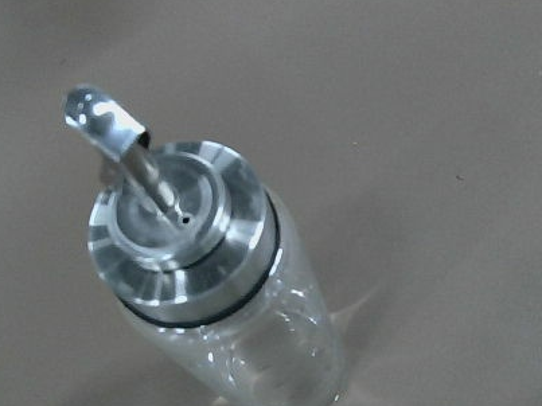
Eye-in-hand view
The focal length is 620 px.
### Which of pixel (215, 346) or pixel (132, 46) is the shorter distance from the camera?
Pixel (215, 346).

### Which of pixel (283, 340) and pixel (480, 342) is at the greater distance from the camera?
Pixel (480, 342).

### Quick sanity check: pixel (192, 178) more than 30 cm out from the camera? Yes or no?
No.

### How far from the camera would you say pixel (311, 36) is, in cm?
About 40.5 cm.

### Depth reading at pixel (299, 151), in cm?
About 36.7 cm.

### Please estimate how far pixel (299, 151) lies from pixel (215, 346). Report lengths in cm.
About 20.2 cm.

